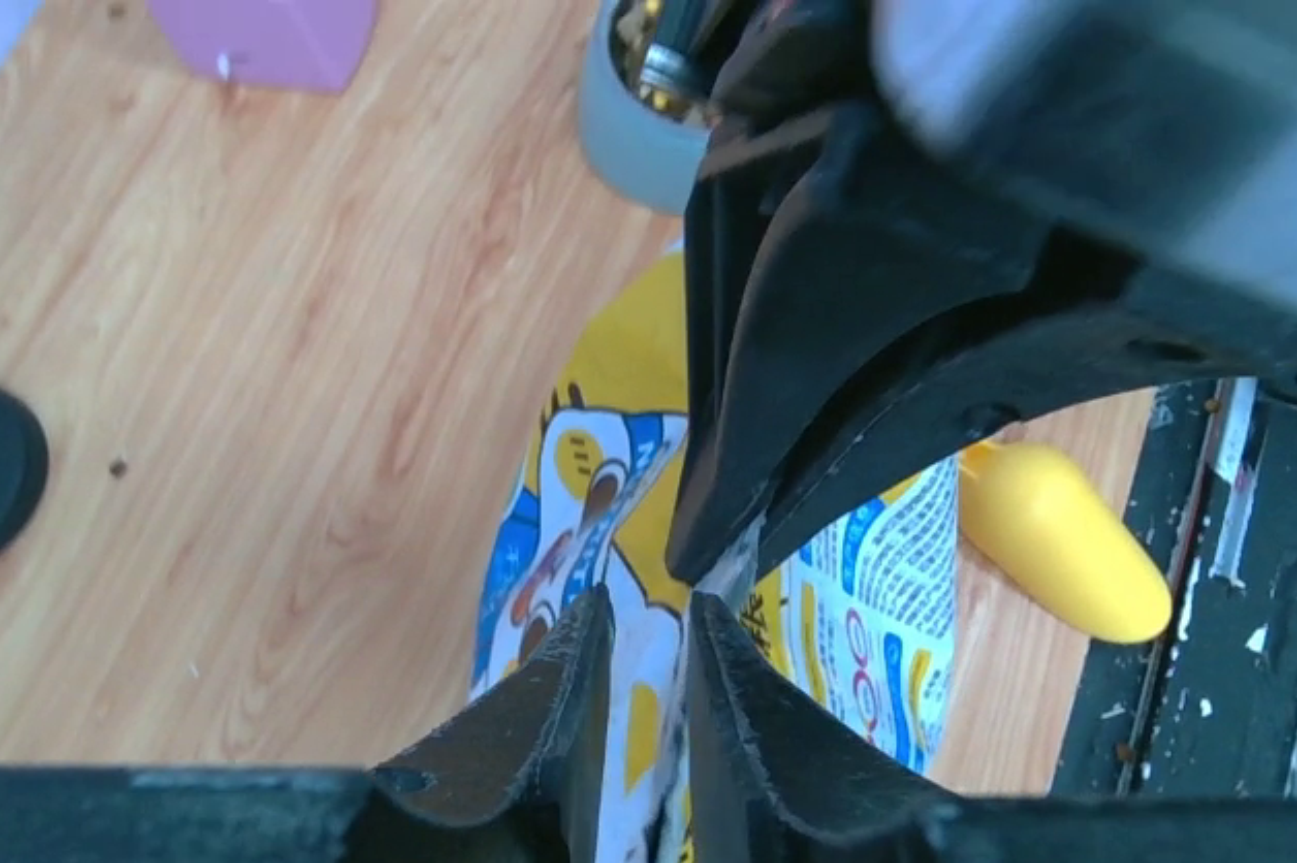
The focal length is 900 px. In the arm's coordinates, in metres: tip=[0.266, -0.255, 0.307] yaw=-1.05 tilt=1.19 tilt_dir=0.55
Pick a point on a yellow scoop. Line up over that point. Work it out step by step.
Yellow scoop: pixel (1037, 521)
Spot straight below the gripper: (697, 720)
Offset right in the image ≈ 0.160 m
Offset up in the image ≈ 0.088 m
Image right, in the arm's axes = (cos(yaw), sin(yaw)) = (cos(-1.05), sin(-1.05)) = (0.498, -0.867)
Image up, in the arm's axes = (-sin(yaw), cos(yaw)) = (0.867, 0.498)
Move = offset right · image right + offset up · image up = 0.160 · (0.498, -0.867) + 0.088 · (0.867, 0.498) = (0.156, -0.095) m
New position = tip + move = (0.266, -0.255) + (0.156, -0.095) = (0.422, -0.350) m
Distance to move = √(0.156² + (-0.095)²) = 0.183 m
Lined up to begin with (within 0.02 m)? 0.183 ≥ 0.02, so no
